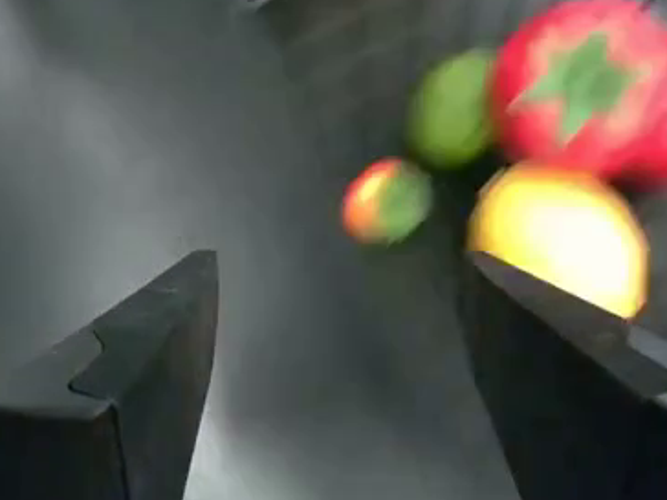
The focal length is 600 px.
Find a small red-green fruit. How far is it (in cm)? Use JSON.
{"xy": [385, 200], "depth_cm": 27.6}
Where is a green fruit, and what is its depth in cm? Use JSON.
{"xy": [453, 110], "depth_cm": 26.6}
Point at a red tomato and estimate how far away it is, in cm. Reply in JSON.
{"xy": [579, 77], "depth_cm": 21.4}
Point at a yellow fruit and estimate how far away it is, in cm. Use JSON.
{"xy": [556, 237], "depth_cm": 24.3}
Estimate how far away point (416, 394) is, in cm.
27.6
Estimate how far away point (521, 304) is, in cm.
8.2
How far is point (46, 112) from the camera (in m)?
0.321
